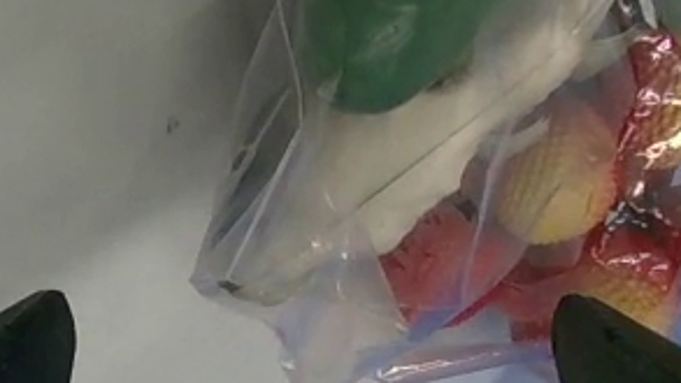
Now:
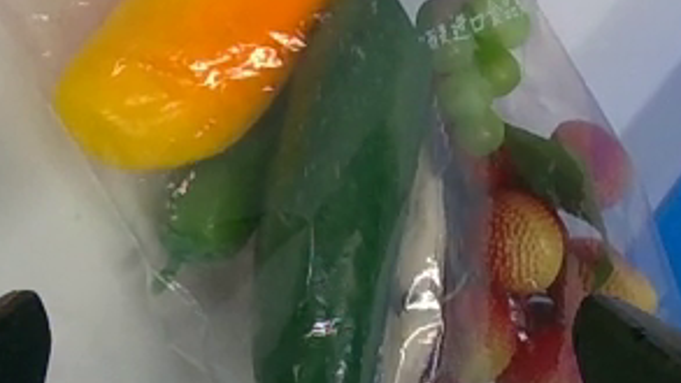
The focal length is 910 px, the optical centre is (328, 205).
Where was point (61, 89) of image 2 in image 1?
out of view
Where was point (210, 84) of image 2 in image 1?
out of view
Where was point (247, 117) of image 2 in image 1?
out of view
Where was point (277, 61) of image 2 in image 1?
out of view
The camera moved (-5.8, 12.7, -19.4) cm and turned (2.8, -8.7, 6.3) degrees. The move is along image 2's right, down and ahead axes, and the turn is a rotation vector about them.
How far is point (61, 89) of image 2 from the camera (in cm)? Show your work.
Match in image 1: out of view, so can't triangulate
Depth by eye ≈ 27.4 cm
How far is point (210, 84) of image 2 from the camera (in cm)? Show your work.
Match in image 1: out of view, so can't triangulate
Depth by eye ≈ 27.8 cm
